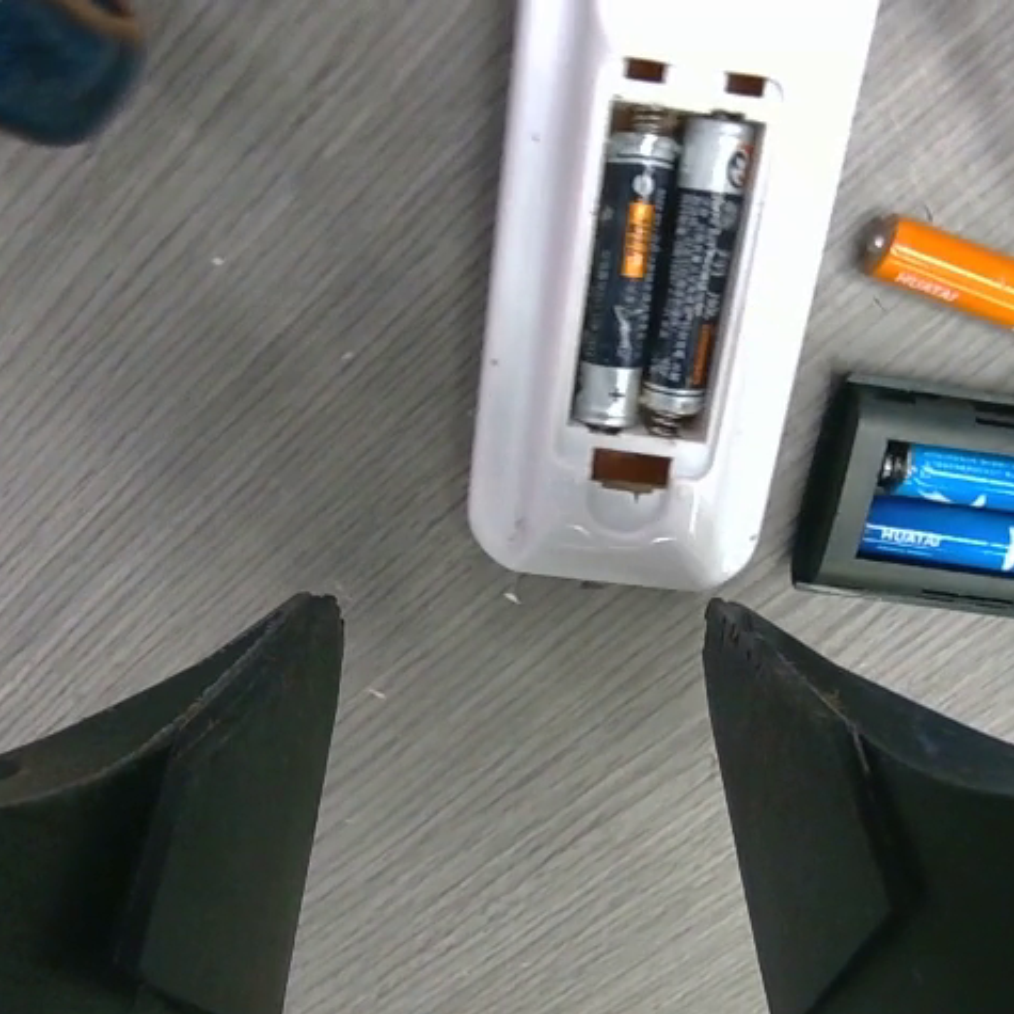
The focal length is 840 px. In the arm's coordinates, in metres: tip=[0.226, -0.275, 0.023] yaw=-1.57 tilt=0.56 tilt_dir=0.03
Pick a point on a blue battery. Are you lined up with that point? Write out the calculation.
Blue battery: at (916, 470)
Where the gripper would land: (524, 596)
Offset right in the picture ≈ 0.066 m
Offset up in the picture ≈ 0.027 m
Picture right, in the arm's axes = (cos(yaw), sin(yaw)) = (cos(-1.57), sin(-1.57)) = (0.001, -1.000)
Picture up, in the arm's axes = (-sin(yaw), cos(yaw)) = (1.000, 0.001)
Move = offset right × picture right + offset up × picture up = 0.066 × (0.001, -1.000) + 0.027 × (1.000, 0.001) = (0.027, -0.066) m
New position = tip + move = (0.226, -0.275) + (0.027, -0.066) = (0.253, -0.341) m
Length of the move = √(0.027² + (-0.066)²) = 0.071 m
Lined up (within 0.02 m)? 0.071 ≥ 0.02, so no
